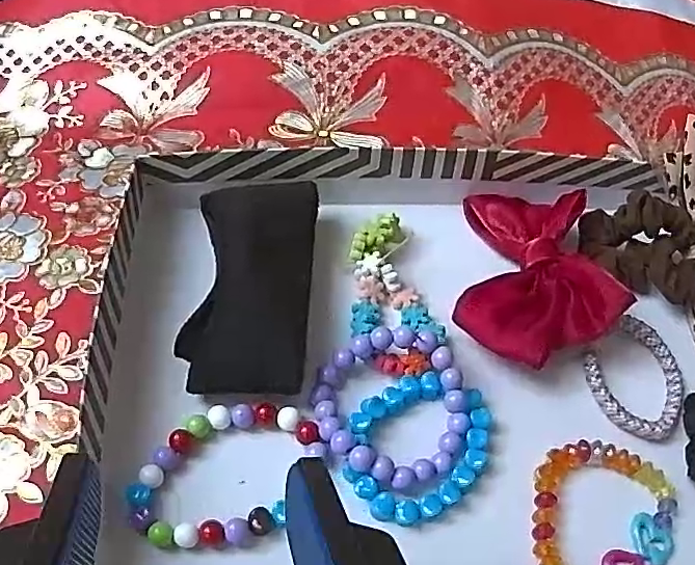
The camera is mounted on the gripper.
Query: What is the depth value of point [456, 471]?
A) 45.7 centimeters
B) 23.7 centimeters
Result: B
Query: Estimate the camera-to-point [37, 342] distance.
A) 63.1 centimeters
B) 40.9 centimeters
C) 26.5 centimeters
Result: C
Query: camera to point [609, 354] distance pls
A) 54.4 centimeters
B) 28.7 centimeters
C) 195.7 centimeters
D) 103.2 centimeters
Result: B
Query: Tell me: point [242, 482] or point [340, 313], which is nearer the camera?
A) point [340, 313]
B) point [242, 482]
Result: B
